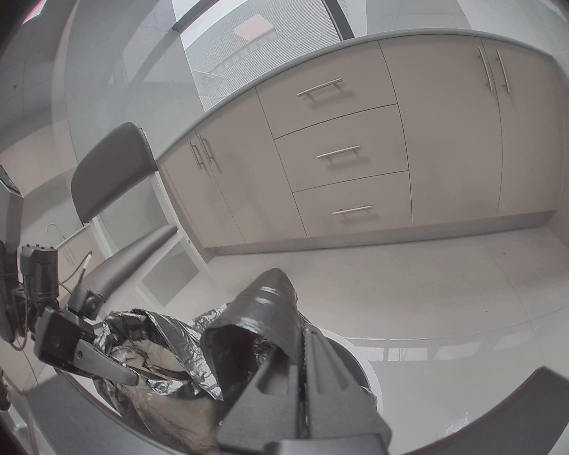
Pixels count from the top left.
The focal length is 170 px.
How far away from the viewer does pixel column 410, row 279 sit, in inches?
Roughly 19.5 in from the viewpoint.
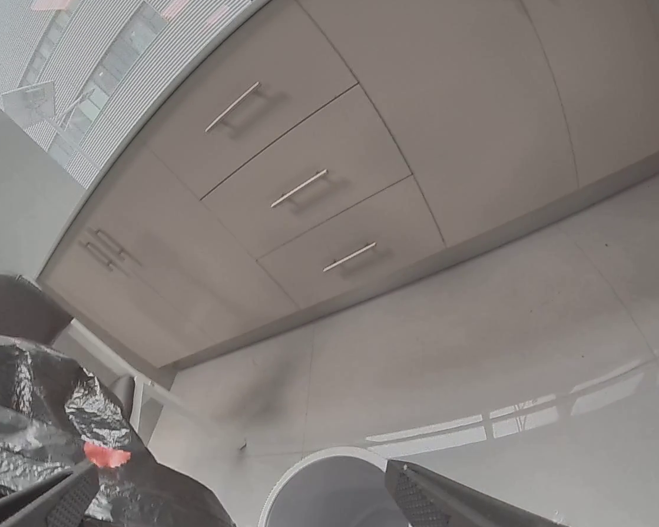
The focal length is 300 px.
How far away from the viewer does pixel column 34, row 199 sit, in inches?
Roughly 36.4 in from the viewpoint.
